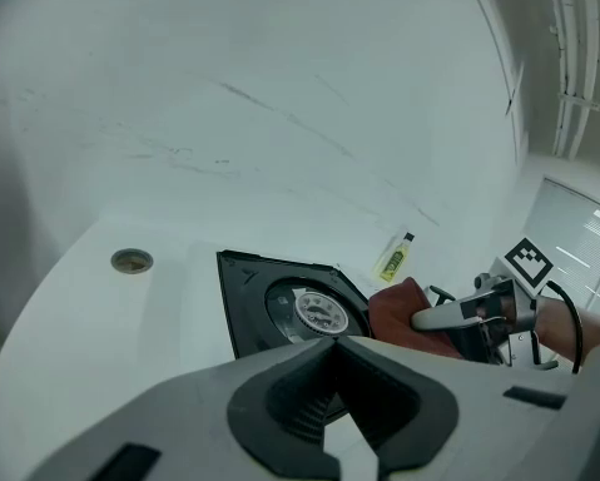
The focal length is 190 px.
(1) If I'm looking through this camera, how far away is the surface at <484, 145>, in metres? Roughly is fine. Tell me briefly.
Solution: Measured from the camera, the surface at <484, 145> is 0.68m away.
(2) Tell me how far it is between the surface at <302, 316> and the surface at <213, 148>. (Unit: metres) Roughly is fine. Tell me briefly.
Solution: The distance of the surface at <302, 316> from the surface at <213, 148> is about 0.34m.
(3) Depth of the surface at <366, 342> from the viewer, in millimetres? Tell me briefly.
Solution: Along the camera's viewing axis, the surface at <366, 342> is 92mm out.
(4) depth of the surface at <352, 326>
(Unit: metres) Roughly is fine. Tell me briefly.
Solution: In this image, the depth of the surface at <352, 326> is roughly 0.22m.
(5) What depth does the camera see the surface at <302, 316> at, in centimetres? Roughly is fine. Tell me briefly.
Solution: The distance between the lens and the surface at <302, 316> is 19cm.
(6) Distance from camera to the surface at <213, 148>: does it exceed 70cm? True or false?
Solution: False.
